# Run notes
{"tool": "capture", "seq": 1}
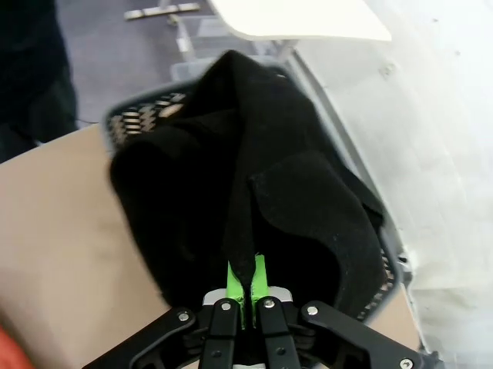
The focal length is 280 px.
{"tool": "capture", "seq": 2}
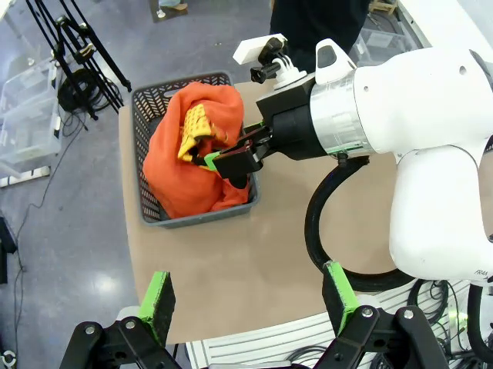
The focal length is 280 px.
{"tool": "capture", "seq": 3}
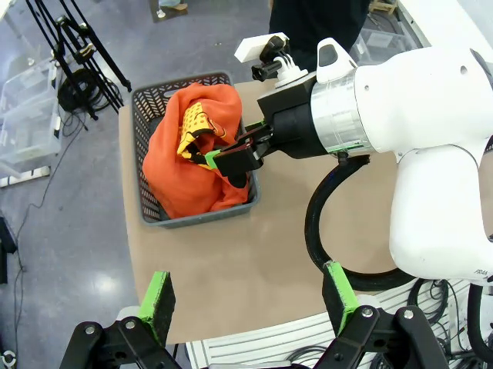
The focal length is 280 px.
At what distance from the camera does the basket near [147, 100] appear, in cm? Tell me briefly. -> Approximately 59.0 centimeters.
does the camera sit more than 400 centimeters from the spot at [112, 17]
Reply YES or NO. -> NO
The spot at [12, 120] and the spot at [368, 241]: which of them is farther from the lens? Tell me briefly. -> The spot at [12, 120], I'd say.
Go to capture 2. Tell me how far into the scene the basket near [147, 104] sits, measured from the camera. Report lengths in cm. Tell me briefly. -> Maybe 60.1 centimeters.
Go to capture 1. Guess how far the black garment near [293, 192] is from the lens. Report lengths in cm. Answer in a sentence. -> I'd say 14.4 centimeters.
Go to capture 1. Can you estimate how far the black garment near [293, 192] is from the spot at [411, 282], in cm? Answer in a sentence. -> The distance is about 175.1 centimeters.
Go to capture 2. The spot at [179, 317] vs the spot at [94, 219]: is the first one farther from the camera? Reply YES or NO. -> NO
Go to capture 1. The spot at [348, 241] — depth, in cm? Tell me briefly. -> Estimated at 13.7 centimeters.
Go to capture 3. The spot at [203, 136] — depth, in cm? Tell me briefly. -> 46.9 centimeters or so.
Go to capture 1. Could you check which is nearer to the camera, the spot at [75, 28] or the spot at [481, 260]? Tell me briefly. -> Closer: the spot at [481, 260]
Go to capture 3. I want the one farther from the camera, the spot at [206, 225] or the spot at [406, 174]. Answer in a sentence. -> My answer is the spot at [206, 225].
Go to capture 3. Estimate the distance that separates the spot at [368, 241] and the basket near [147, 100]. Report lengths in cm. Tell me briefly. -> 60.8 centimeters
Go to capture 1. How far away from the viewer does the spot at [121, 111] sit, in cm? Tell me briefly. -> 23.3 centimeters.
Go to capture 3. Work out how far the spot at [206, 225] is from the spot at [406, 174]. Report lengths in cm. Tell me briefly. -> Roughly 45.5 centimeters in a straight line.
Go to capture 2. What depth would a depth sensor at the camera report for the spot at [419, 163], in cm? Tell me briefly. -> Roughly 21.0 centimeters from the viewpoint.
